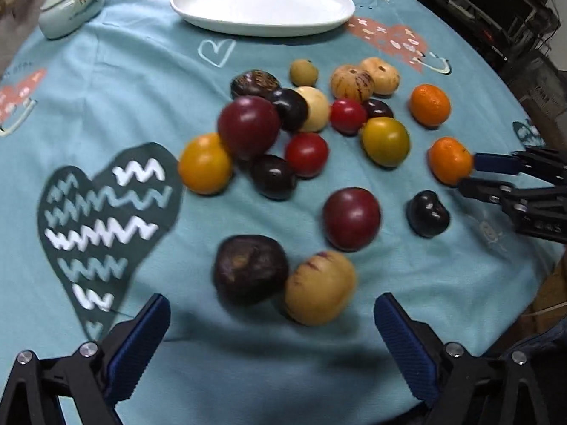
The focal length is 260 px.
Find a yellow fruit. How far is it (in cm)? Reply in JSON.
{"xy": [320, 288], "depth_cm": 12.6}
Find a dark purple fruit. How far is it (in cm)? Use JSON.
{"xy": [250, 269], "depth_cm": 14.2}
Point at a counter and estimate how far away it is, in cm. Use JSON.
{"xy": [102, 92], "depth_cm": 20.8}
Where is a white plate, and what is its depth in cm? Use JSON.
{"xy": [264, 7], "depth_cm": 28.0}
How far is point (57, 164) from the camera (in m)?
0.17
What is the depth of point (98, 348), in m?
0.06
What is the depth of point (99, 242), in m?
0.15
